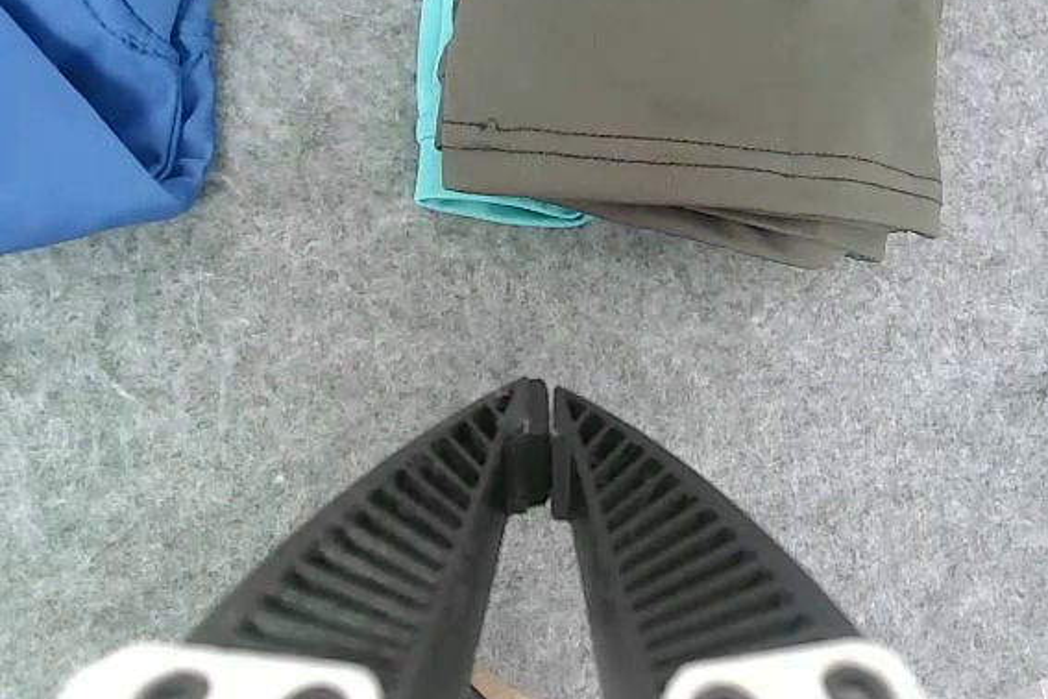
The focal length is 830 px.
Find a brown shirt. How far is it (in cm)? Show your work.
Position in the image: (703, 12)
Edge pixels: (422, 10), (938, 51)
Apparent span = √((938 - 422)² + (51 - 10)²) = 518 px
Real span ≈ 16.1 cm
Distance from the camera = focal length · real span / apparent span = 830 · 16.1 / 518 = 25.8 cm
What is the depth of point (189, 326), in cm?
23.9
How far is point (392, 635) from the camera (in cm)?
8.1
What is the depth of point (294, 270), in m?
0.248
